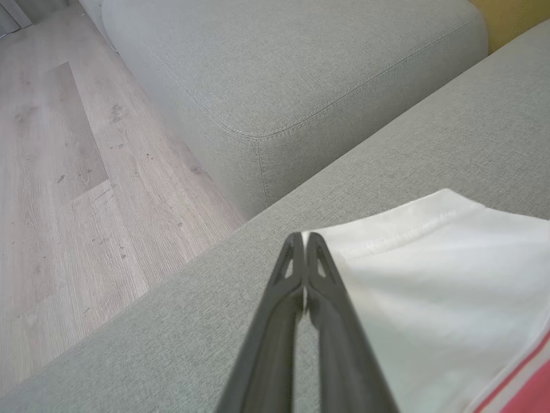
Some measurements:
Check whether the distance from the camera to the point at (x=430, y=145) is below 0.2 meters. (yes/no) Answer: No.
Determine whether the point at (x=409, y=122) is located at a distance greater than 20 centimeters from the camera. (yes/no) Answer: Yes.
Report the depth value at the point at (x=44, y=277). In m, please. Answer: 0.764 meters.
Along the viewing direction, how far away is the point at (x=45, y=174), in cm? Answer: 104.8 centimeters.
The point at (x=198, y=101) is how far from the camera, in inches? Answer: 18.4 inches.
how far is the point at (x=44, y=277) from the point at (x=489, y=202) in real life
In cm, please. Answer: 97.1 centimeters.
